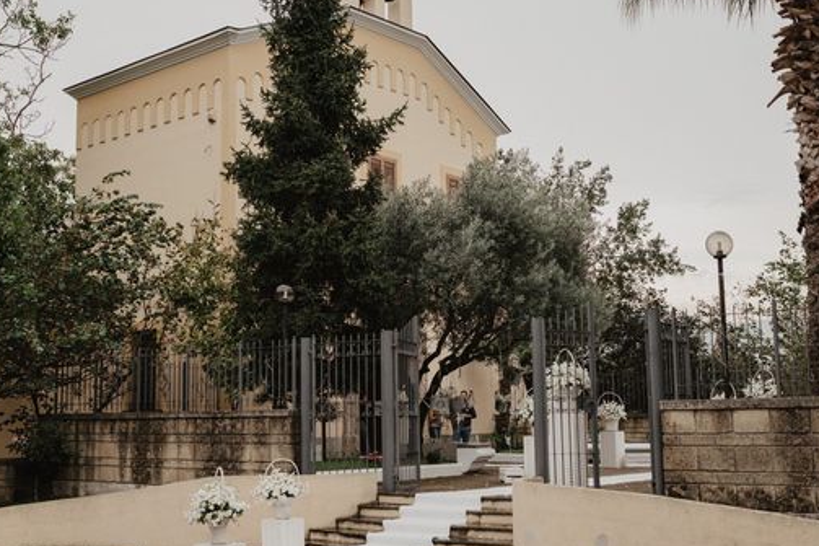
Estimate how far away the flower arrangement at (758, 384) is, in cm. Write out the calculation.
Edge pixels: (742, 389), (777, 389)
True size ~ 35.1 cm
Size in pixels = 777 - 742 = 35 px
Focal length ~ 1110 px
Depth = focal length * true size / size in pixels = 1110 * 35.1 / 35 = 1113.2 cm
